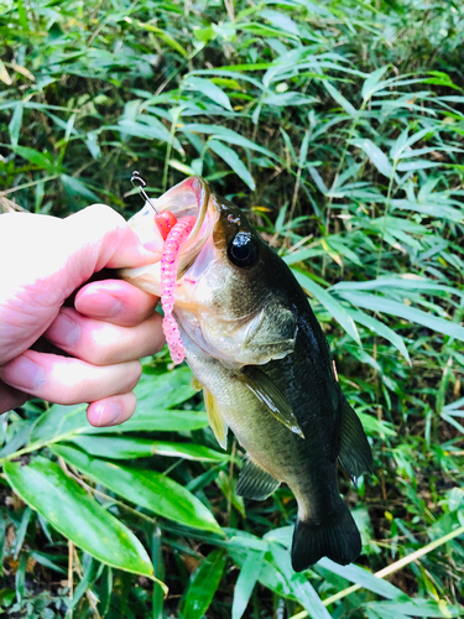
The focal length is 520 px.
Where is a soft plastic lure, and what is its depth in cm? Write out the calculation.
Pixel: (168, 265)
Edges: (136, 171), (178, 362)
Span in the image = √((178 − 136)² + (362 − 171)²) = 196 px
True span ≈ 8.2 cm
Distance = focal length × true span ÷ span in the image = 520 × 8.2 ÷ 196 = 21.8 cm
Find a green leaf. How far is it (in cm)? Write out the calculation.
Pixel: (144, 489)
Edges: (52, 447), (219, 528)
Span in the image = √((219 − 52)² + (528 − 447)²) = 186 px
True span ≈ 11.4 cm
Distance = focal length × true span ÷ span in the image = 520 × 11.4 ÷ 186 = 31.9 cm
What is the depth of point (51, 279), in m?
0.227
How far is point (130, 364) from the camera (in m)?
0.278
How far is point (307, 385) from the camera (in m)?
0.273
